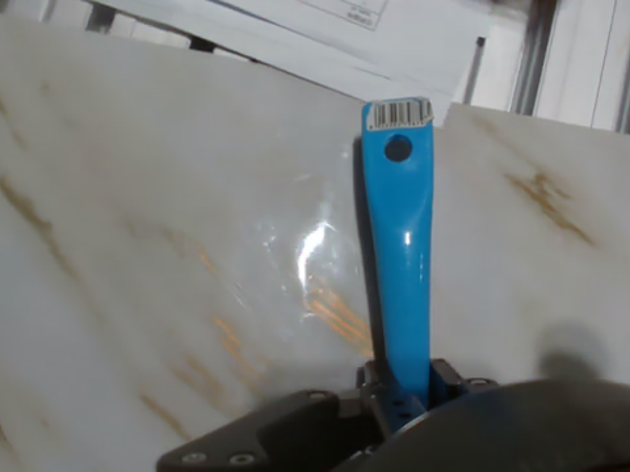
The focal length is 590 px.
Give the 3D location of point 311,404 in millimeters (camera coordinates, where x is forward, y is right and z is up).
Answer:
(130, -1, -37)

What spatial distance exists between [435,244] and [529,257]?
38 mm

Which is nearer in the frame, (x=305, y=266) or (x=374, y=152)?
(x=374, y=152)

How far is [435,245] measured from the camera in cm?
24.1

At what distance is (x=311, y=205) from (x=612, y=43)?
0.147 metres

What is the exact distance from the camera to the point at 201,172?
24.3 centimetres

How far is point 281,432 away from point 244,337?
4.55 inches

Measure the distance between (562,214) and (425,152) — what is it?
3.61 inches

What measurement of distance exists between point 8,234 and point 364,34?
167 mm

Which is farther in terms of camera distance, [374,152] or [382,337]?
[382,337]

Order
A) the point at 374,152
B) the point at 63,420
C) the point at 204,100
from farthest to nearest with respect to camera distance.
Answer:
1. the point at 204,100
2. the point at 63,420
3. the point at 374,152

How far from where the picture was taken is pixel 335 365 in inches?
9.15

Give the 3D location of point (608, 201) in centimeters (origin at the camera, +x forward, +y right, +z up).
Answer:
(24.6, 12.0, 1.4)

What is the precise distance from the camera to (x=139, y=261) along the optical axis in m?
0.237

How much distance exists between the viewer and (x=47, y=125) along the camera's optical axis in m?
0.244

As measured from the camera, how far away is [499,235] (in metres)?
0.243

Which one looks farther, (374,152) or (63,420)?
(63,420)

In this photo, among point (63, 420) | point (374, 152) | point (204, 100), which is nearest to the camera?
point (374, 152)

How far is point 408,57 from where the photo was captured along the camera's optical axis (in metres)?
0.252

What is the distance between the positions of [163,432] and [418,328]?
0.110m

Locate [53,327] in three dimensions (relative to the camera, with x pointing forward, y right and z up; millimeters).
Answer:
(232, -102, -36)

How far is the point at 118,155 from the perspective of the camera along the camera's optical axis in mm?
243

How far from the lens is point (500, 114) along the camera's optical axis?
25.1cm
